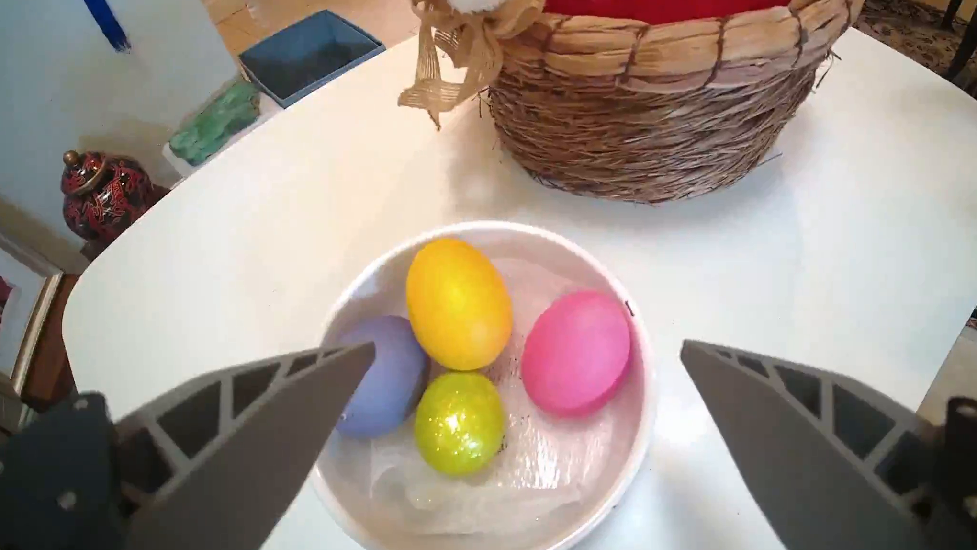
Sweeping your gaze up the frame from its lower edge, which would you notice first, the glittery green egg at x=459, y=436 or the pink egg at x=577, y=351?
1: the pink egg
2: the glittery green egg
2

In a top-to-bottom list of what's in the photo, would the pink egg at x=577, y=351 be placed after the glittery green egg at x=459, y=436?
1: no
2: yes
1

